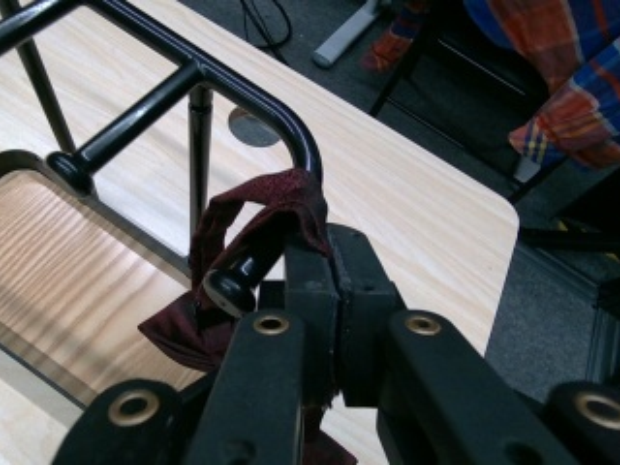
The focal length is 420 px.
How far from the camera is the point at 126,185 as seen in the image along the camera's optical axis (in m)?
0.304

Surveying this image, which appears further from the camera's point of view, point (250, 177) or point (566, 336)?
point (566, 336)

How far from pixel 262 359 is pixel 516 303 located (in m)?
1.204

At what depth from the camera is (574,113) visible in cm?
76.2

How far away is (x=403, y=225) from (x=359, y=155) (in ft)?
0.247

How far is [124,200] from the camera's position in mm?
298

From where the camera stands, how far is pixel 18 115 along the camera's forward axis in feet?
0.998

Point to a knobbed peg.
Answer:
(227, 285)

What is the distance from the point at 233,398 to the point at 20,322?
9.50 inches

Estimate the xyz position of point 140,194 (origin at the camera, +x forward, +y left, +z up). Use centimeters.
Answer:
(30.3, 12.5, 2.8)

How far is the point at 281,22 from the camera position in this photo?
54.50 inches

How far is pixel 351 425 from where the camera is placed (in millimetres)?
270

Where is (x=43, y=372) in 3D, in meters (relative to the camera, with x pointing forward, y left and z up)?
(0.226, 0.150, -0.079)

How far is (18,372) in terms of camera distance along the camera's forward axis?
0.230 metres

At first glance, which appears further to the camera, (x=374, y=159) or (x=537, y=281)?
(x=537, y=281)

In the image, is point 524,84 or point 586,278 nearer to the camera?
point 524,84

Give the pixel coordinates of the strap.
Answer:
(262, 208)

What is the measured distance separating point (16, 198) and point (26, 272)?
0.053 metres

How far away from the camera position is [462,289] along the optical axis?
1.130 feet
